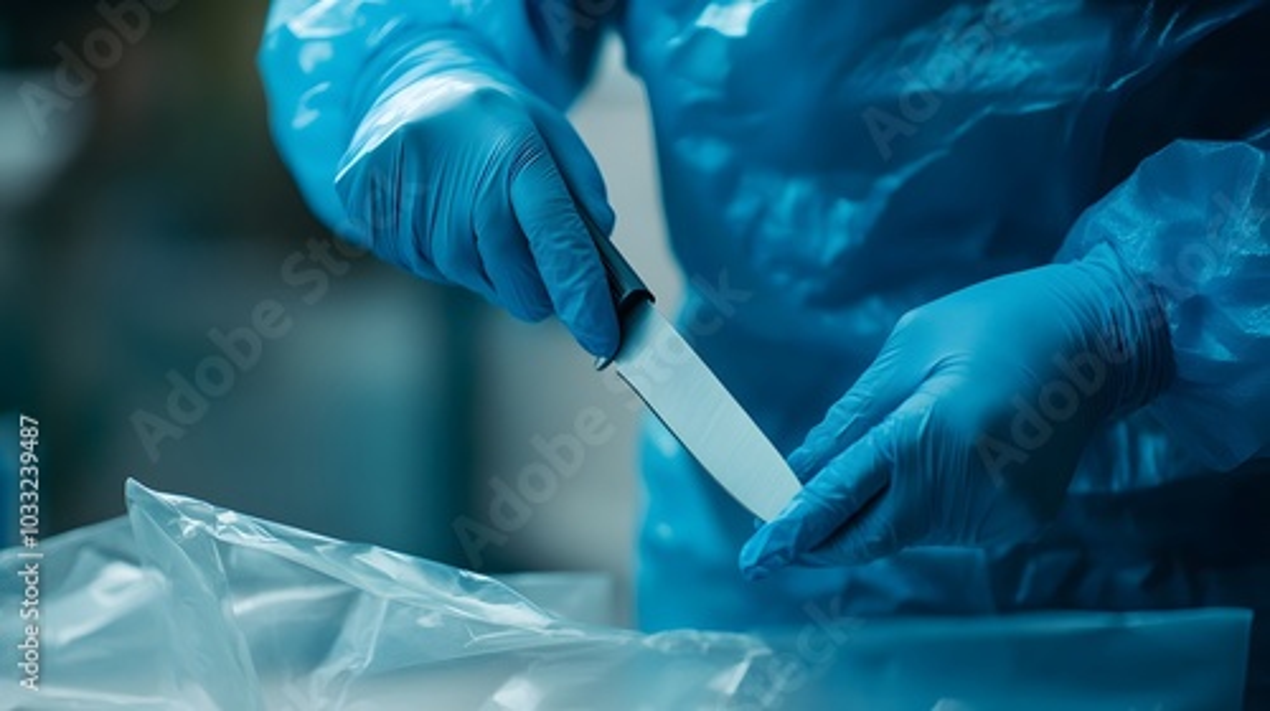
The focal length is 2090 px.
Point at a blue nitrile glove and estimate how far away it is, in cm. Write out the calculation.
Pixel: (971, 415)
Endpoints: (748, 572), (1154, 293)
Apparent span = √((1154 − 748)² + (572 − 293)²) = 493 px
True span ≈ 19.5 cm
Depth = focal length × true span / apparent span = 2090 × 19.5 / 493 = 82.7 cm
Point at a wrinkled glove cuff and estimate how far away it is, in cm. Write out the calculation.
Pixel: (1129, 333)
Endpoints: (1108, 245), (1144, 405)
Apparent span = √((1144 − 1108)² + (405 − 245)²) = 164 px
True span ≈ 6.7 cm
Depth = focal length × true span / apparent span = 2090 × 6.7 / 164 = 85.4 cm
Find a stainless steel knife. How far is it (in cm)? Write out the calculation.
Pixel: (692, 394)
Endpoints: (580, 212), (775, 514)
Apparent span = √((775 − 580)² + (514 − 212)²) = 359 px
True span ≈ 14.3 cm
Depth = focal length × true span / apparent span = 2090 × 14.3 / 359 = 83.3 cm
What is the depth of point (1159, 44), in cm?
86.3
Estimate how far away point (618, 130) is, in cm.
114.8
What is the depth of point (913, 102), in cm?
89.0
